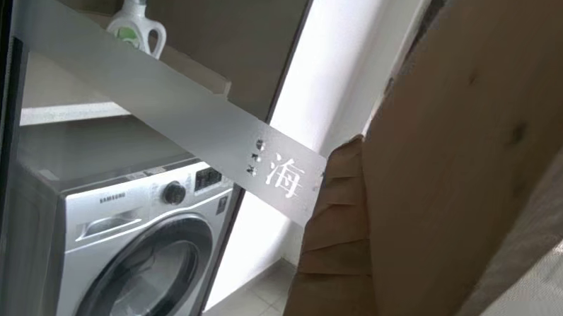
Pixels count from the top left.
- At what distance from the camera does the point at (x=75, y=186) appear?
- 3.2 ft
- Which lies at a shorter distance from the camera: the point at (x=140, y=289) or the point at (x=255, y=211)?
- The point at (x=140, y=289)
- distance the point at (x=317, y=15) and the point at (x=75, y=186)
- 2.6 ft
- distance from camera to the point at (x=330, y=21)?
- 4.7 ft
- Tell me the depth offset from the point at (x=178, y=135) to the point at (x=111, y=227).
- 1.9 ft
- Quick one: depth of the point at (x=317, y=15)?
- 4.4 ft
